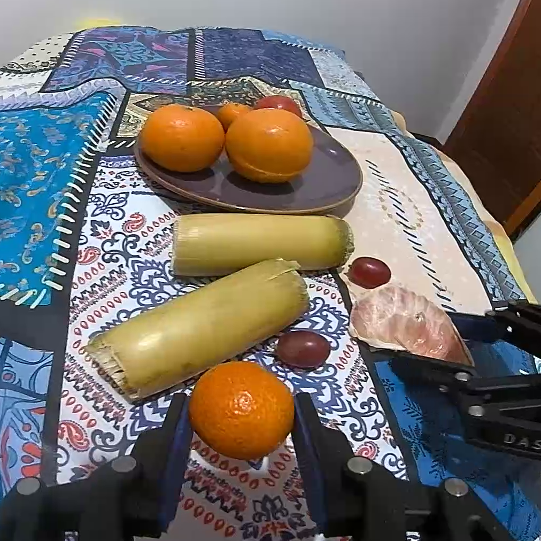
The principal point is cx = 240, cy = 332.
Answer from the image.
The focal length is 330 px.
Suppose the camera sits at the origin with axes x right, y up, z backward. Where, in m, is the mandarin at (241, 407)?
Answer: (-0.001, -0.027, -0.099)
